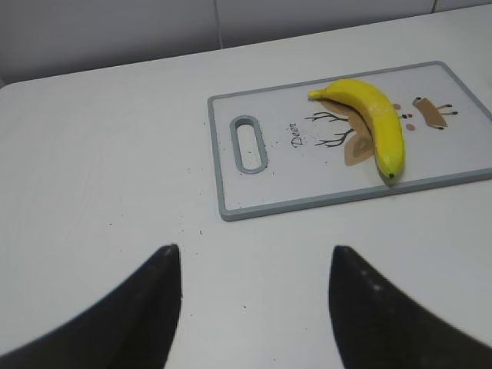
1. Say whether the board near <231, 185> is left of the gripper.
Yes
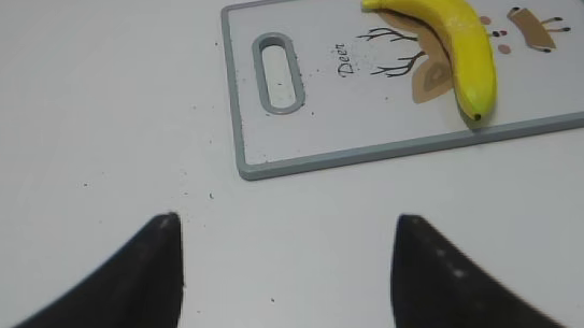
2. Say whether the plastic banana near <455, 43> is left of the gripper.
No
